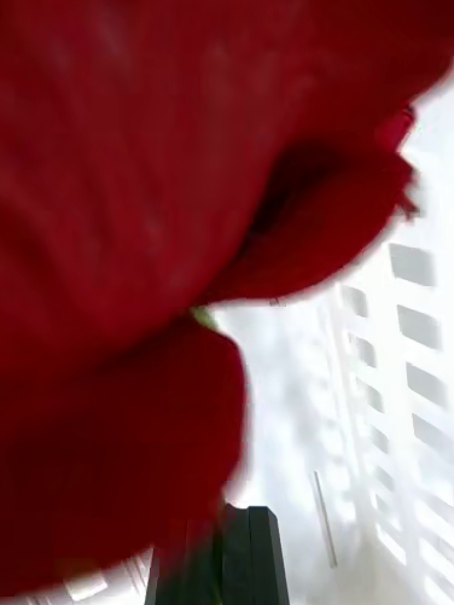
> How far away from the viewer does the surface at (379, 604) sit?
30.6cm
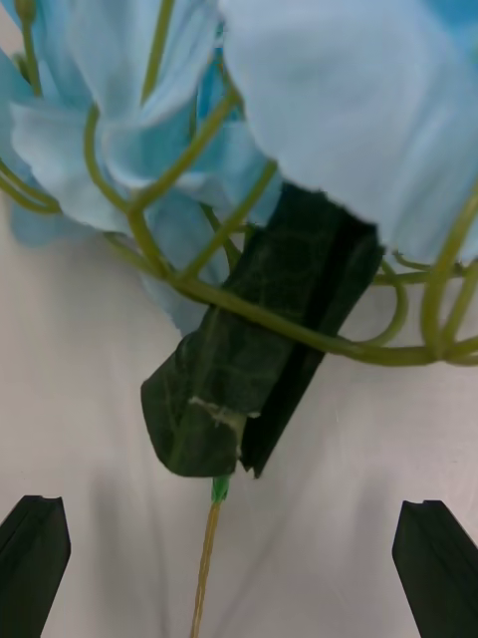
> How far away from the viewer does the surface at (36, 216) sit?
11.7cm
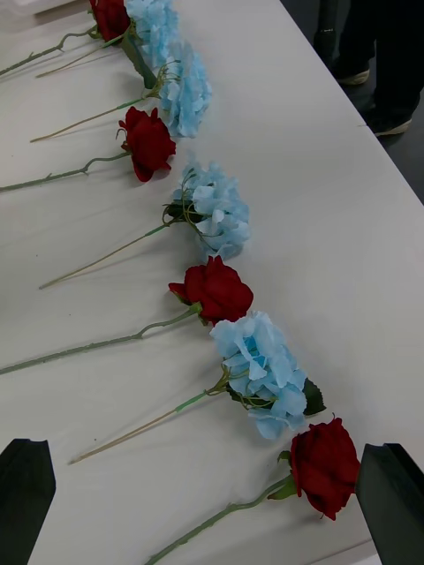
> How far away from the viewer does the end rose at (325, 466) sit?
32.4cm
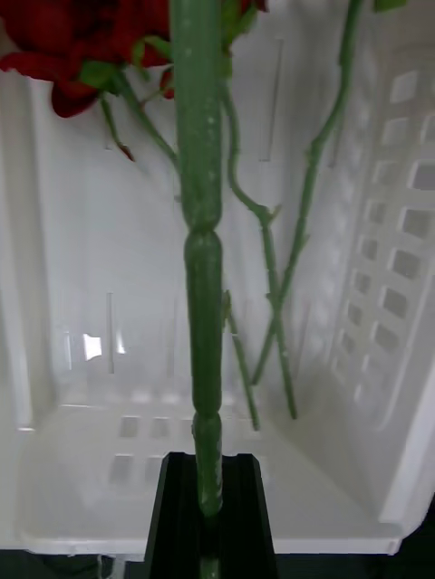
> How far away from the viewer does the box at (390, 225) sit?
23.4cm
